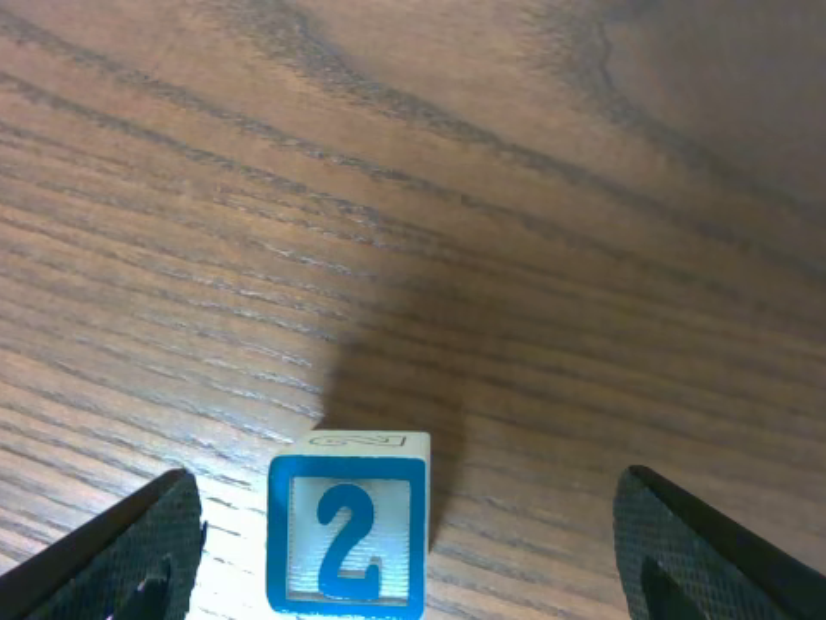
* **TCP line-up move for the block at pixel (350,474):** left 0.9 cm, up 0.1 cm
* **fingers to the block at pixel (350,474) forward along the gripper's axis:** 0.9 cm
